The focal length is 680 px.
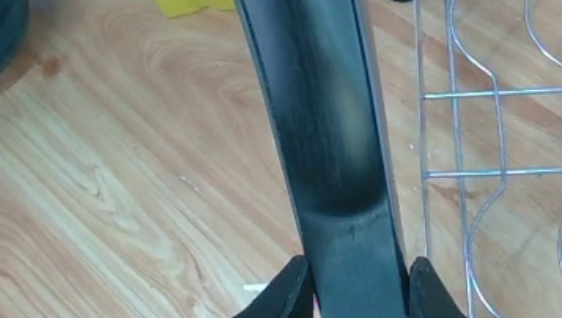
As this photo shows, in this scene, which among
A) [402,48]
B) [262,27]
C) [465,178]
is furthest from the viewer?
[402,48]

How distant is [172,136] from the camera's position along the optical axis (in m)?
0.397

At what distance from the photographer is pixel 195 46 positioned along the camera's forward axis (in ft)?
1.388

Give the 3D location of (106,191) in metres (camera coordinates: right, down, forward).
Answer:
(-0.093, 0.018, 0.391)

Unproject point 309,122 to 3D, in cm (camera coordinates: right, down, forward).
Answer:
(0.5, -0.6, 11.6)

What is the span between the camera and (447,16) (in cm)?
38.6

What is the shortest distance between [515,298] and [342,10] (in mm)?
242

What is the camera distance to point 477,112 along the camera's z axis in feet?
1.166

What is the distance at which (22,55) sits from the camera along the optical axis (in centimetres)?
45.3

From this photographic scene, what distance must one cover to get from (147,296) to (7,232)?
9.4 cm

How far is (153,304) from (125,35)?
176 mm

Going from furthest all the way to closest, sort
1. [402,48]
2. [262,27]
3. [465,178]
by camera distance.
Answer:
[402,48]
[465,178]
[262,27]

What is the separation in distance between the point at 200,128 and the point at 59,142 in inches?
3.33

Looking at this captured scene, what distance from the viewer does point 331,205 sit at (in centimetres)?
12.5

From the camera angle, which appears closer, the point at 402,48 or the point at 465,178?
the point at 465,178

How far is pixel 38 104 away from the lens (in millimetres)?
432

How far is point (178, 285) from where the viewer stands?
35.4 cm

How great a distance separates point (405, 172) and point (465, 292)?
7.1cm

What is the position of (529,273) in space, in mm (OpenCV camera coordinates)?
(119, 55, 309)

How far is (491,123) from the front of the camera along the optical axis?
35.0cm

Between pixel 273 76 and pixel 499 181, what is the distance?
0.822ft
